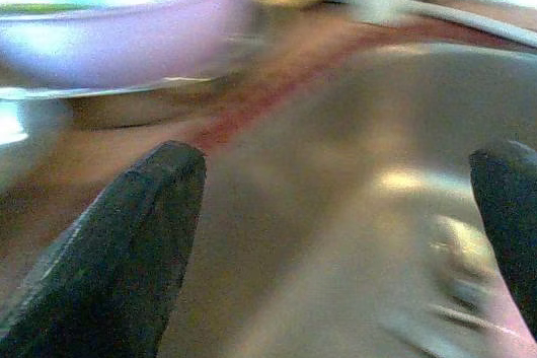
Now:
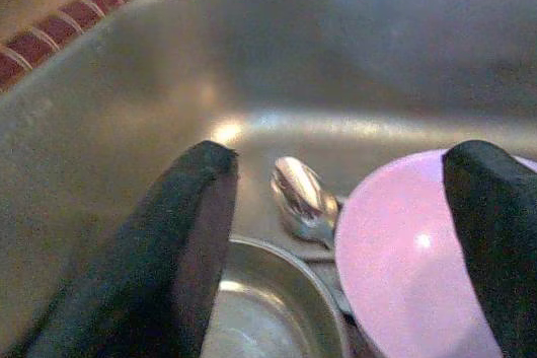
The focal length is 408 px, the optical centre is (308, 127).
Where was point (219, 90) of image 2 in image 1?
[397, 145]
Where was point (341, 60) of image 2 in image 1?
[522, 141]
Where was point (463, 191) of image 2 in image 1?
on the gripper
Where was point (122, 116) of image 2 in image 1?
[327, 149]
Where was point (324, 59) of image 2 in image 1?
[505, 137]
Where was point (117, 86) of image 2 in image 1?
[330, 125]
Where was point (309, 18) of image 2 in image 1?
[501, 98]
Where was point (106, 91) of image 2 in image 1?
[323, 127]
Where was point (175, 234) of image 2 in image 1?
on the gripper
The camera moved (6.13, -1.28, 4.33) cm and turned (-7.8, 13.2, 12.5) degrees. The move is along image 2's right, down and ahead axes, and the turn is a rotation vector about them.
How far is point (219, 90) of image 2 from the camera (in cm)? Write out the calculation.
Match in image 1: (397, 145)
Lens distortion: small
With the camera's turn undone = (397, 145) rotated by (7.8, -13.2, -12.5) degrees = (298, 81)
Parallax in x = 298 - 219 = 79 px
Pixels from centre = 298 - 308 = -10 px
Depth = (focal length * move right - pixels from centre * move ahead) / parallax = (408 * 6.13 - (-10) * 4.33) / 79 = (2501.04 - (-43.3)) / 79 = 2544.34 / 79 = 32.2 cm
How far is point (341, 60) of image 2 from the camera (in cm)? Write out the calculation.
Match in image 1: (522, 141)
Lens distortion: small
With the camera's turn undone = (522, 141) rotated by (7.8, -13.2, -12.5) degrees = (408, 53)
Parallax in x = 408 - 341 = 67 px
Pixels from centre = 408 - 308 = 100 px
Depth = (focal length * move right - pixels from centre * move ahead) / parallax = (408 * 6.13 - 100 * 4.33) / 67 = (2501.04 - 433) / 67 = 2068.04 / 67 = 30.9 cm
